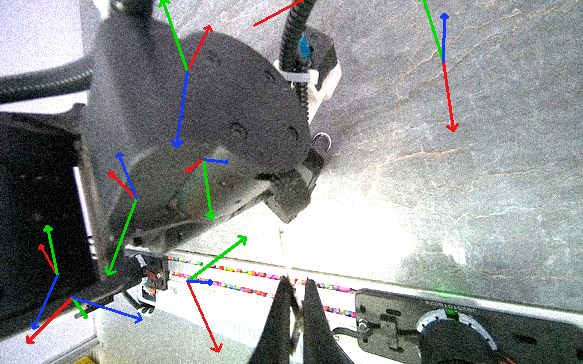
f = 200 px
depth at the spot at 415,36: 8.8 inches
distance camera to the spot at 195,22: 15.0 inches
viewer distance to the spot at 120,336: 22.1 inches
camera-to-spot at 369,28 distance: 9.7 inches
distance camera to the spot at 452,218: 8.5 inches
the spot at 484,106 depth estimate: 7.9 inches
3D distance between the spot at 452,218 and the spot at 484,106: 4.3 inches
